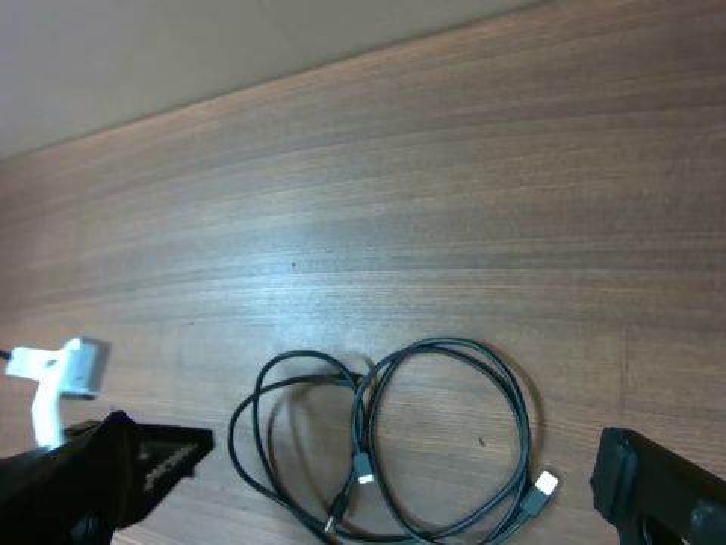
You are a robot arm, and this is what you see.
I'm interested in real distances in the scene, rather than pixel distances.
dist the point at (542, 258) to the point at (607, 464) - 306 millimeters
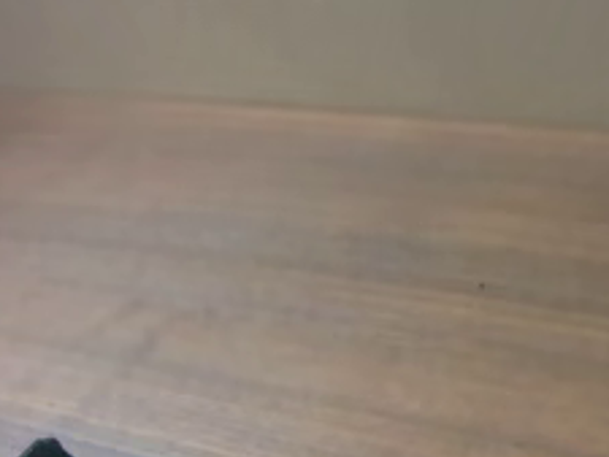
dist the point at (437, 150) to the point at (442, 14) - 106 millimeters
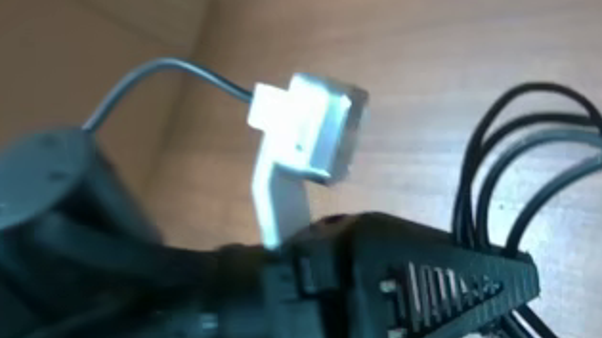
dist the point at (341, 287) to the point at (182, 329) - 71 millimeters
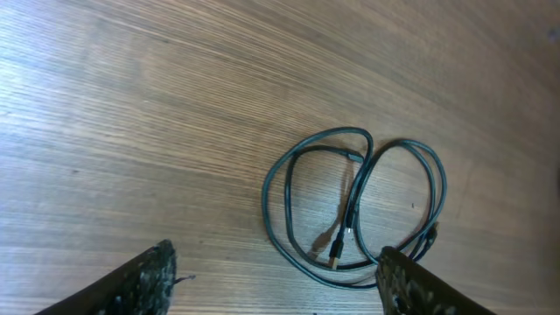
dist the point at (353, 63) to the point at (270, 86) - 104 millimeters
